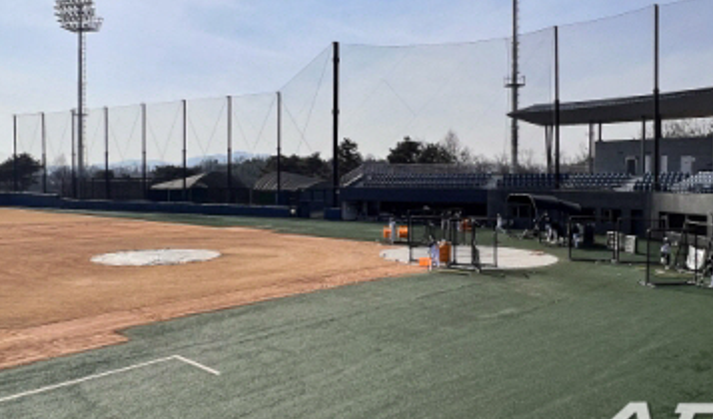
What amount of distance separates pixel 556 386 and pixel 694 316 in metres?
8.55

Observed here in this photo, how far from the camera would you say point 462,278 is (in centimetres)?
2490

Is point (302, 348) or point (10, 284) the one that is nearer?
point (302, 348)

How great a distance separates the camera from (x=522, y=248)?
3517 cm

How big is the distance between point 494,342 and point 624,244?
21717mm

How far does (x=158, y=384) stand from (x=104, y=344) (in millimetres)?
3815

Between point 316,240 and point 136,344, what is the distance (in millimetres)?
26122

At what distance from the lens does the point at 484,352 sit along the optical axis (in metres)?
14.6

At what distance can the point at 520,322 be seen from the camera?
17.5 m

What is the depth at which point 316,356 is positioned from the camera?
1435cm

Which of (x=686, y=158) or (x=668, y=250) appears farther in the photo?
(x=686, y=158)

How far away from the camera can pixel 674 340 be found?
15434 mm

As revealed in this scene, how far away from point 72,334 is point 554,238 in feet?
93.3

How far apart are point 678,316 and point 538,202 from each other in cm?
2246

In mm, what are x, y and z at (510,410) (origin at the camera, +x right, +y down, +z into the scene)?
(2746, 3539, 11015)

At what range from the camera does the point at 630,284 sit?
77.2 feet

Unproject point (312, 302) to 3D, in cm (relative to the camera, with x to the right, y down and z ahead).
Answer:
(-146, 306, 2040)

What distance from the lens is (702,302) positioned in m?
20.3

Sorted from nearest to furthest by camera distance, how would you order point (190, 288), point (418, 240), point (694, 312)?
1. point (694, 312)
2. point (190, 288)
3. point (418, 240)

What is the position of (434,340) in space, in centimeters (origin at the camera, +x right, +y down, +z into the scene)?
(200, 330, 1565)

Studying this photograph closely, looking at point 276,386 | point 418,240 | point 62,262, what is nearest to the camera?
point 276,386

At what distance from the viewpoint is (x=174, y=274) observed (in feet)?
88.5

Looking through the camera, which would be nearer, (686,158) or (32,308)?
(32,308)
